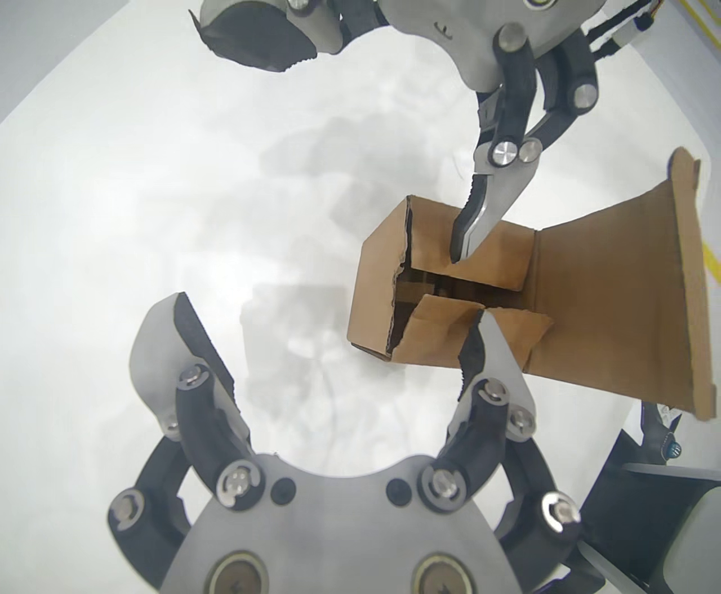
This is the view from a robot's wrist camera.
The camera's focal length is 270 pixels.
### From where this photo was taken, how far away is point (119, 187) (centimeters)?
17.6 centimeters

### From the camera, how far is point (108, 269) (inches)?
6.8 inches

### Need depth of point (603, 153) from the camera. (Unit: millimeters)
267 millimeters

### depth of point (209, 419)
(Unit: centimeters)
6.7 centimeters

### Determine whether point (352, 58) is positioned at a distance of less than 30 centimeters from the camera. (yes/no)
Yes

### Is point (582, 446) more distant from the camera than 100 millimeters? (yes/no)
Yes

